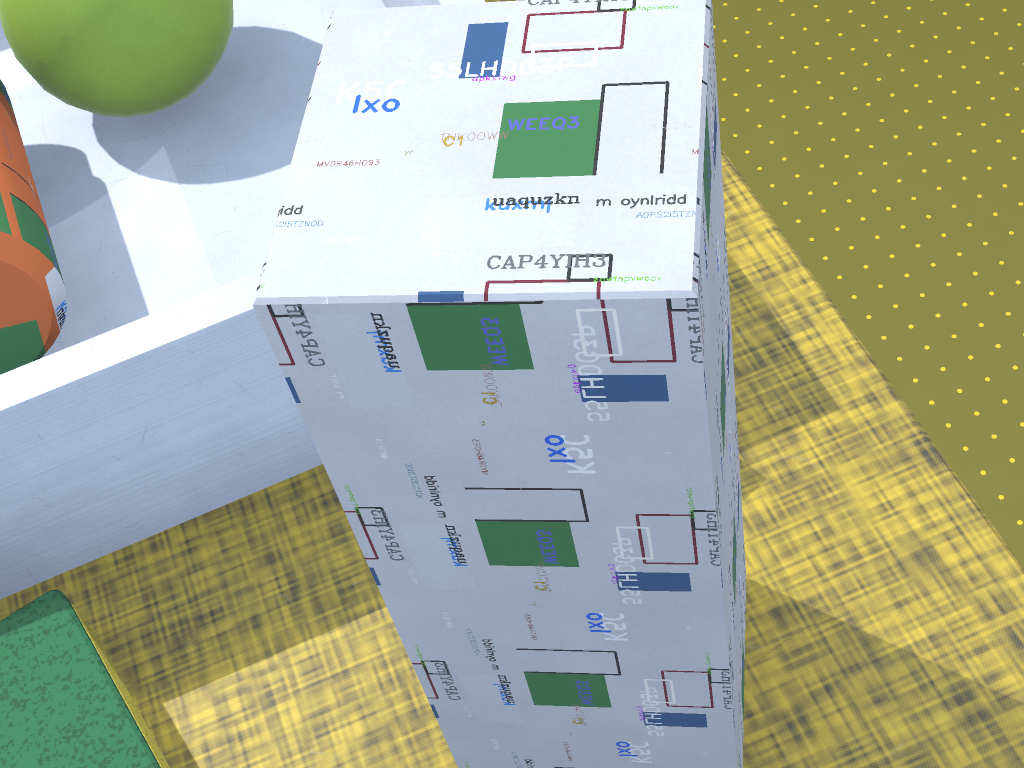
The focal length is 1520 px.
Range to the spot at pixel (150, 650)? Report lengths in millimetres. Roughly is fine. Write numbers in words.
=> Four hundred thirty-seven millimetres
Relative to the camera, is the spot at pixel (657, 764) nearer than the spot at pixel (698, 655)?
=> Nope
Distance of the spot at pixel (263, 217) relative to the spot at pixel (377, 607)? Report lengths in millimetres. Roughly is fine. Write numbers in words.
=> One hundred sixty-five millimetres
